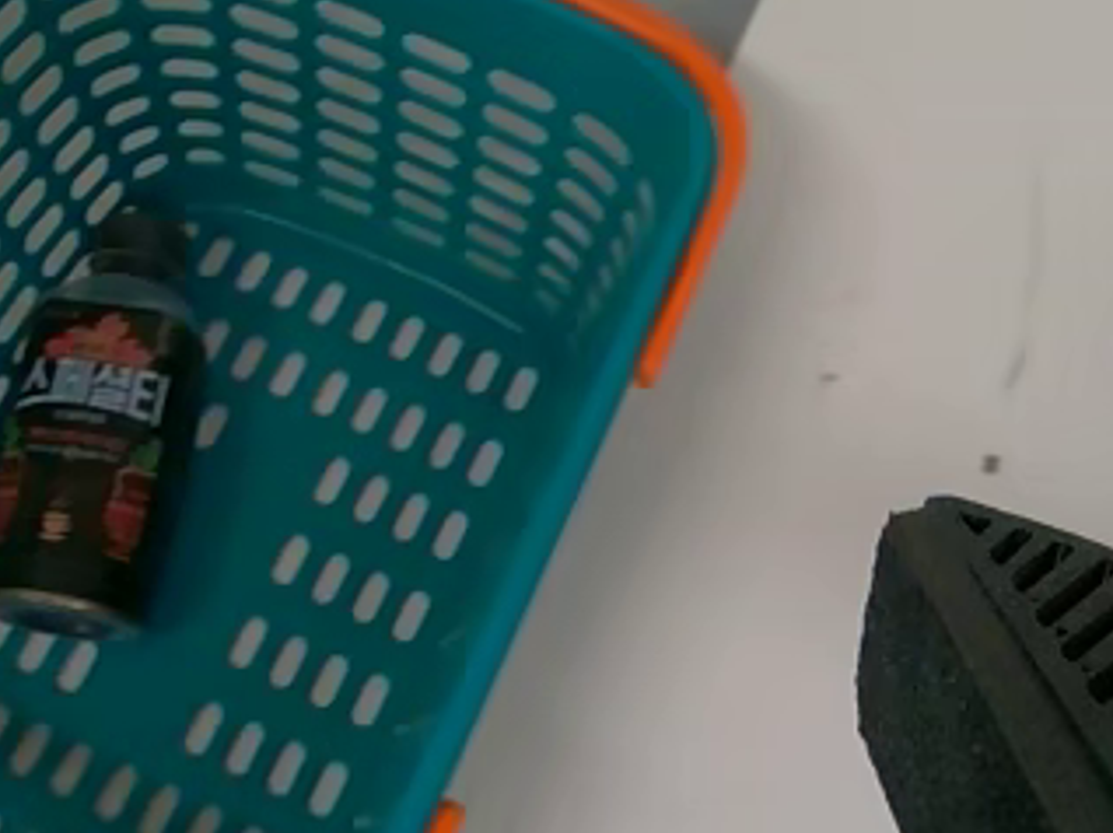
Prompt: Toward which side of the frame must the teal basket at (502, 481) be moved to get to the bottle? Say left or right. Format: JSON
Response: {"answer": "left"}

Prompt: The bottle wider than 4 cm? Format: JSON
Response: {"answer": true}

